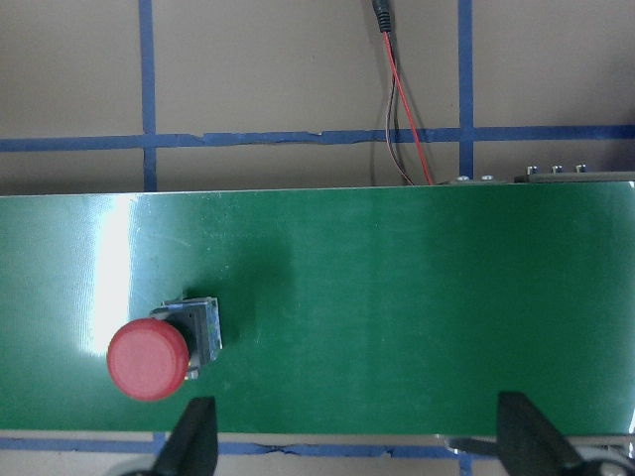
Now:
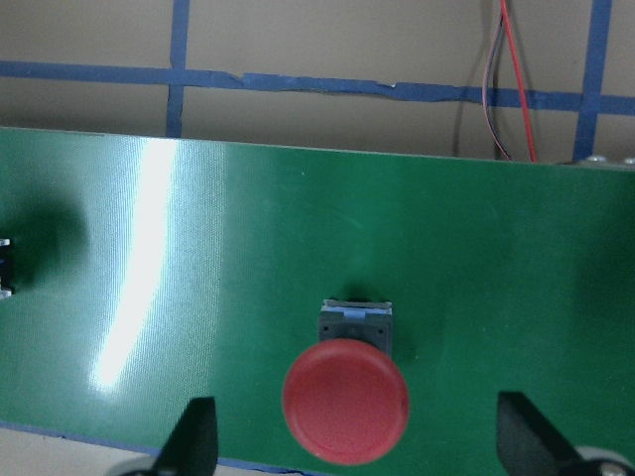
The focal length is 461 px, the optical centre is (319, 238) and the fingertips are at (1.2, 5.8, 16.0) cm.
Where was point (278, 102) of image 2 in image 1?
[232, 154]
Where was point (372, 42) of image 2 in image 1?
[301, 102]
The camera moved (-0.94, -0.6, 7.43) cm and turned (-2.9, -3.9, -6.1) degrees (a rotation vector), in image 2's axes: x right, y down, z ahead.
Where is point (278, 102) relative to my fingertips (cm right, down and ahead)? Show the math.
In image 1: (232, 154)
Lens distortion: small
Corrected for the turn = (232, 154) rotated by (2.9, 3.9, 6.1) degrees = (274, 123)
Disparity in y = 123 - 102 = 21 px
Pixels from centre = 123 - 238 = -115 px
Depth = (focal length * move down - pixels from centre * move ahead) / disparity = (461 * (-0.6) - (-115) * 7.43) / 21 = (-276.6 - (-854.45)) / 21 = 577.85 / 21 = 27.5 cm
Right of the camera = (x - centre x) * depth / focal length = (278 - 319) * 27.5 / 461 = -2.4 cm
Down from the camera = (y - centre y) * depth / focal length = (102 - 238) * 27.5 / 461 = -8.1 cm
From the fingertips = (right, down, depth) - fingertips = (-2.4, -8.1, 27.5) - (1.2, 5.8, 16.0) = (-3.6, -13.9, 11.5) cm
If I closed now, would that point be between the fingertips? no
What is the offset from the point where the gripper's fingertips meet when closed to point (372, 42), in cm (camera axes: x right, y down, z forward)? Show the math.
In image 1: (301, 102)
Lens distortion: small
Corrected for the turn = (301, 102) rotated by (2.9, 3.9, 6.1) degrees = (348, 77)
Disparity in y = 77 - 42 = 35 px
Pixels from centre = 77 - 238 = -161 px
Depth = (focal length * move down - pixels from centre * move ahead) / disparity = (461 * (-0.6) - (-161) * 7.43) / 35 = (-276.6 - (-1196.23)) / 35 = 919.63 / 35 = 26.3 cm
Right of the camera = (x - centre x) * depth / focal length = (372 - 319) * 26.3 / 461 = 3.0 cm
Down from the camera = (y - centre y) * depth / focal length = (42 - 238) * 26.3 / 461 = -11.2 cm
From the fingertips = (right, down, depth) - fingertips = (3.0, -11.2, 26.3) - (1.2, 5.8, 16.0) = (1.8, -17.0, 10.3) cm
If I closed now, would that point be between the fingertips? no
